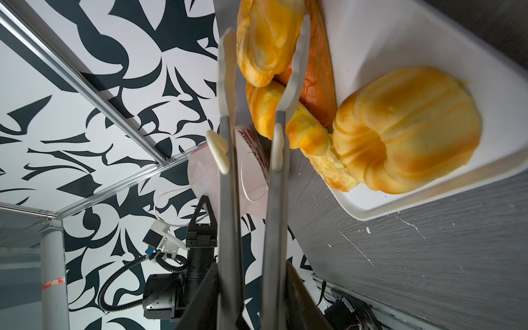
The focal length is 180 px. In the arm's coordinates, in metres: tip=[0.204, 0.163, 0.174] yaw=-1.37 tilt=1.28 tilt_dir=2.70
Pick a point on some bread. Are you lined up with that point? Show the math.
Bread: at (407, 124)
Where the gripper would land if lowered straight down: (448, 154)
Offset right in the image ≈ -0.025 m
Offset up in the image ≈ 0.000 m
Image right, in the arm's axes = (cos(yaw), sin(yaw)) = (cos(-1.37), sin(-1.37)) = (0.199, -0.980)
Image up, in the arm's axes = (-sin(yaw), cos(yaw)) = (0.980, 0.199)
Move = offset right × image right + offset up × image up = -0.025 × (0.199, -0.980) + 0.000 × (0.980, 0.199) = (-0.005, 0.025) m
Target = tip + move = (0.204, 0.163) + (-0.005, 0.025) = (0.199, 0.188) m
Distance to move = √((-0.005)² + 0.025²) = 0.025 m
Lined up (within 0.02 m)? 0.025 ≥ 0.02, so no
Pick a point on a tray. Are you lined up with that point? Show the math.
Tray: at (384, 35)
Where the gripper would land if lowered straight down: (448, 154)
Offset right in the image ≈ -0.089 m
Offset up in the image ≈ -0.011 m, after correcting for the viewing angle (in raw pixels, the point is above the landing spot)
Image right, in the arm's axes = (cos(yaw), sin(yaw)) = (cos(-1.37), sin(-1.37)) = (0.199, -0.980)
Image up, in the arm's axes = (-sin(yaw), cos(yaw)) = (0.980, 0.199)
Move = offset right × image right + offset up × image up = -0.089 × (0.199, -0.980) + (-0.011) × (0.980, 0.199) = (-0.028, 0.085) m
Target = tip + move = (0.204, 0.163) + (-0.028, 0.085) = (0.176, 0.248) m
Distance to move = √((-0.028)² + 0.085²) = 0.089 m
Lined up (within 0.02 m)? 0.089 ≥ 0.02, so no
